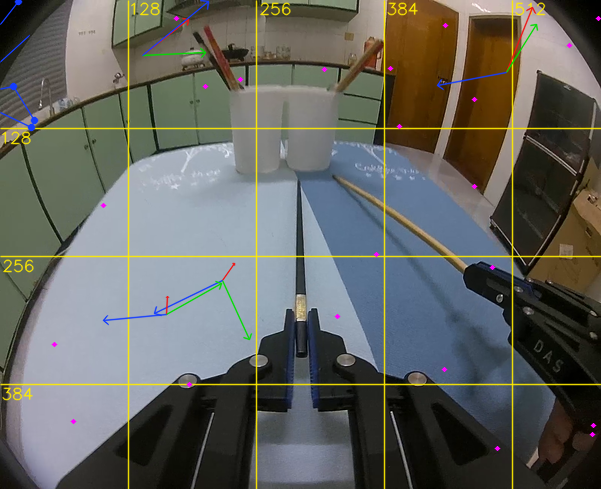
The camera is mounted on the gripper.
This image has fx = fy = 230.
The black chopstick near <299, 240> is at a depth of 19.1 centimeters.
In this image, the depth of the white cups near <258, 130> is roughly 26.3 centimeters.
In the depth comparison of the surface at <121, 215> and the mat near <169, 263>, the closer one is the mat near <169, 263>.
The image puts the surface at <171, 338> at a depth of 13.4 centimeters.
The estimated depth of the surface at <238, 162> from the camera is 30.1 centimeters.
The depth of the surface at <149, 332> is 13.5 centimeters.
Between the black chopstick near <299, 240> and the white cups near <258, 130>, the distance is 17.4 centimeters.
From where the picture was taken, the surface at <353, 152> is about 39.9 centimeters away.
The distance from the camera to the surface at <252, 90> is 22.1 centimeters.
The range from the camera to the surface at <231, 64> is 129.2 centimeters.
